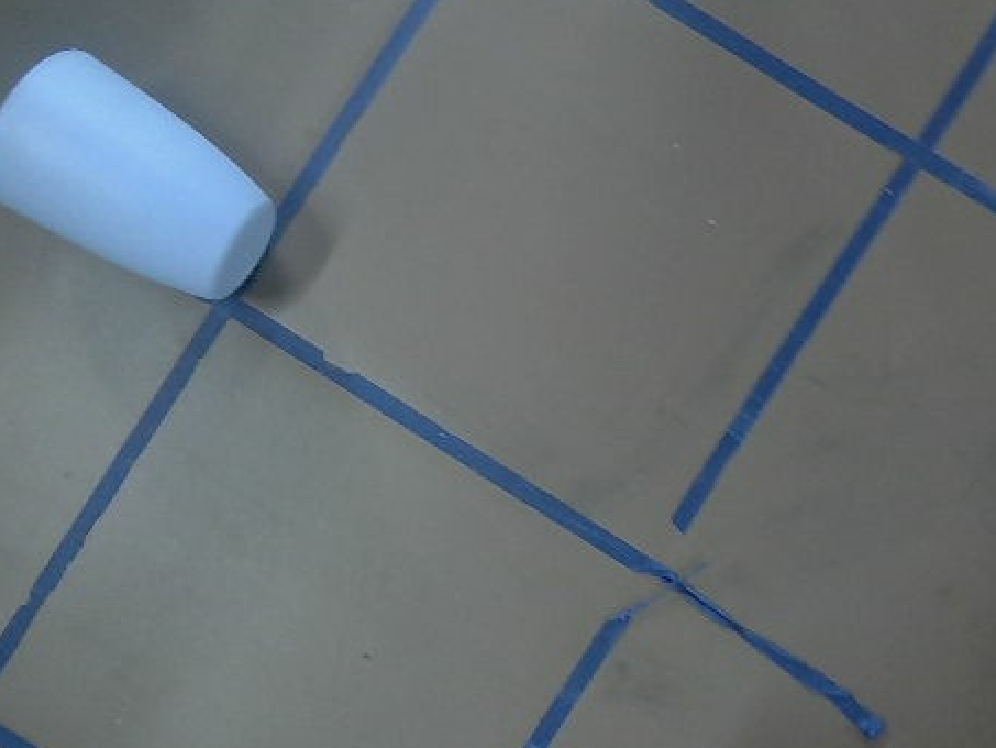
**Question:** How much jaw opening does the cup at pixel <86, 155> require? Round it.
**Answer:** Approx. 7 centimeters

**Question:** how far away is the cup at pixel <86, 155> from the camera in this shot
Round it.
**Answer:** Approx. 43 centimeters

